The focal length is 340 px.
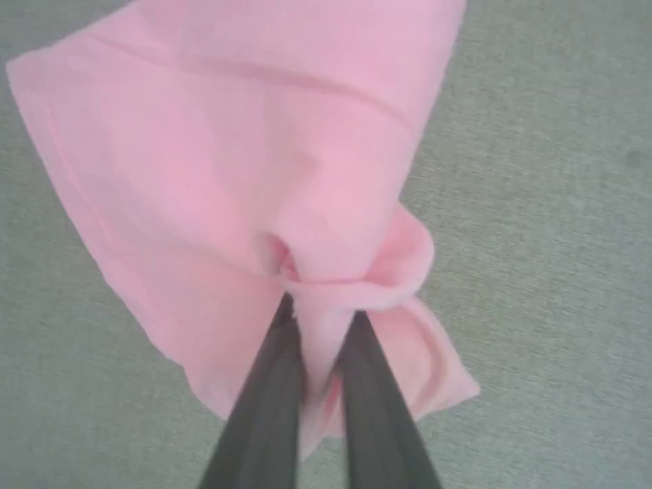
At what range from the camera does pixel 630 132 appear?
0.181m

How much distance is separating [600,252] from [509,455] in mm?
120

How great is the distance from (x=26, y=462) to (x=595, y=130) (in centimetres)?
40.2

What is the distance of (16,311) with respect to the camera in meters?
0.193

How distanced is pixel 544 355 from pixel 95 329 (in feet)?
0.832

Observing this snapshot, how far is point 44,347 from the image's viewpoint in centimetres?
19.4

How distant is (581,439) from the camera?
0.184m

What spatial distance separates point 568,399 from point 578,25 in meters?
0.203

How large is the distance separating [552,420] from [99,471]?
0.272 metres

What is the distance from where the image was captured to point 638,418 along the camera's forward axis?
0.184 m

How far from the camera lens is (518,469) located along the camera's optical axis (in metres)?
0.186

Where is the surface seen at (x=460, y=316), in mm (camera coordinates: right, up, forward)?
(71, -39, 182)

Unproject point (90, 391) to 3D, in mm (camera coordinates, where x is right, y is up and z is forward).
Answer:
(-144, -90, 195)

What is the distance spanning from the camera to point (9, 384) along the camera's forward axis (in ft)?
0.651

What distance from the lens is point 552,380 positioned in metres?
0.182

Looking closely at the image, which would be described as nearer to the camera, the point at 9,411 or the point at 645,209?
the point at 645,209

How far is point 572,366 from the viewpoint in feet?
0.597

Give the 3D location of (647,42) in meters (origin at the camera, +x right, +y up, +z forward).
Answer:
(0.177, 0.111, 0.182)

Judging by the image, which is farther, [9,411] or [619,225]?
[9,411]

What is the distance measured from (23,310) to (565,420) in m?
0.321
